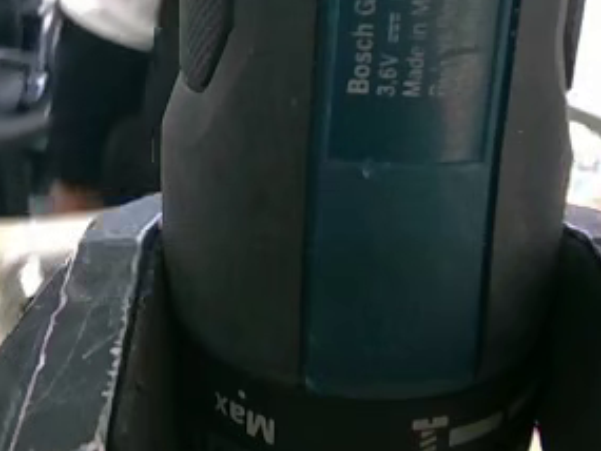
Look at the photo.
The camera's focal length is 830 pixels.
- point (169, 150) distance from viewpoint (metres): 0.07
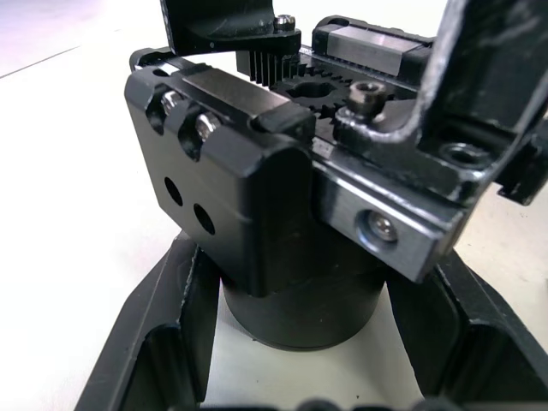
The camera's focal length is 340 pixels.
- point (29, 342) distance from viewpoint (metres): 0.09
